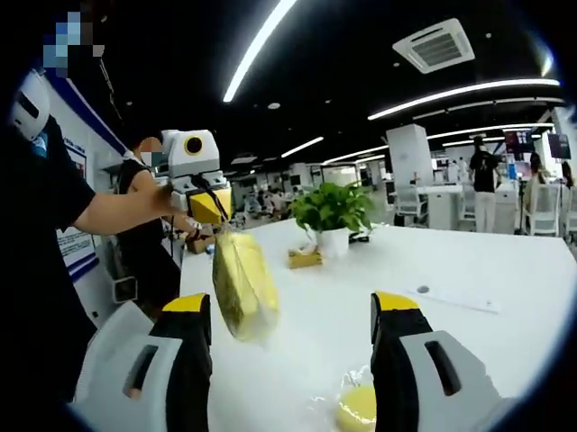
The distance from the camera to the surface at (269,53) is 179.1 centimetres.
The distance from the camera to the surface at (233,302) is 13.1 centimetres.
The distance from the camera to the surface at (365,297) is 45.5 centimetres.
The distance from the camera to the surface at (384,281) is 50.9 centimetres.
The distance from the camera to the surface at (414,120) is 412.0 centimetres.
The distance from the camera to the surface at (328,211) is 68.9 centimetres.
